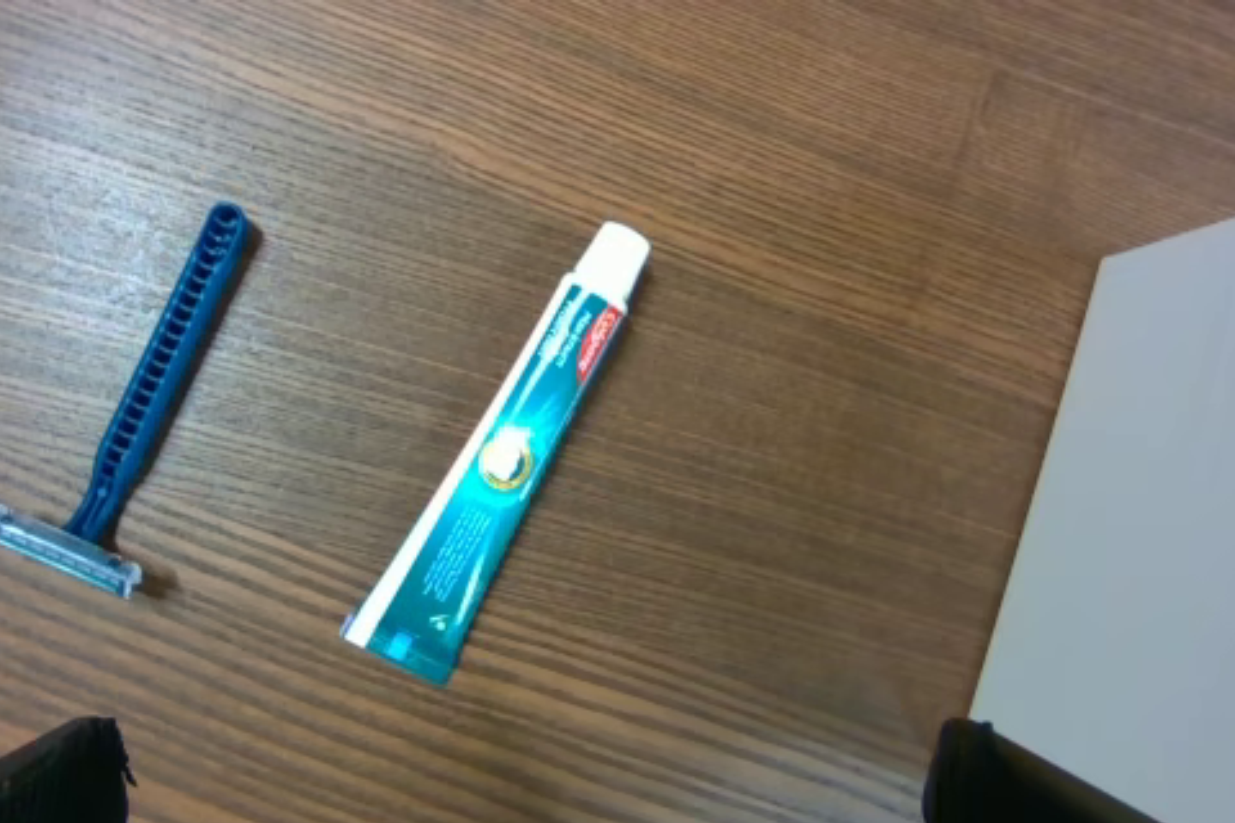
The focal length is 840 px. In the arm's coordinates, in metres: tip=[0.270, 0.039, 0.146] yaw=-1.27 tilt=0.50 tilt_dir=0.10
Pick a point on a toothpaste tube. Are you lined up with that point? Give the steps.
Toothpaste tube: pixel (407, 626)
Where the gripper would land: (471, 593)
Error right in the picture ~ -0.018 m
Error up in the picture ~ -0.010 m
Picture right, in the arm's axes = (cos(yaw), sin(yaw)) = (cos(-1.27), sin(-1.27)) = (0.296, -0.955)
Picture up, in the arm's axes = (-sin(yaw), cos(yaw)) = (0.955, 0.296)
Move = error right * picture right + error up * picture up = -0.018 * (0.296, -0.955) + (-0.010) * (0.955, 0.296) = (-0.015, 0.014) m
Goal = tip + move = (0.270, 0.039) + (-0.015, 0.014) = (0.255, 0.053) m
Length of the move = sqrt((-0.015)**2 + 0.014**2) = 0.021 m
Lined up (within 0.02 m)? 0.021 >= 0.02, so no
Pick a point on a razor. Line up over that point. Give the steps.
Razor: pixel (63, 549)
Where the gripper would land: (471, 593)
Error right in the picture ~ -0.110 m
Error up in the picture ~ 0.012 m
Picture right, in the arm's axes = (cos(yaw), sin(yaw)) = (cos(-1.27), sin(-1.27)) = (0.296, -0.955)
Picture up, in the arm's axes = (-sin(yaw), cos(yaw)) = (0.955, 0.296)
Move = error right * picture right + error up * picture up = -0.110 * (0.296, -0.955) + 0.012 * (0.955, 0.296) = (-0.021, 0.109) m
Goal = tip + move = (0.270, 0.039) + (-0.021, 0.109) = (0.249, 0.148) m
Length of the move = sqrt((-0.021)**2 + 0.109**2) = 0.111 m
Lined up already (within 0.02 m)? 0.111 >= 0.02, so no
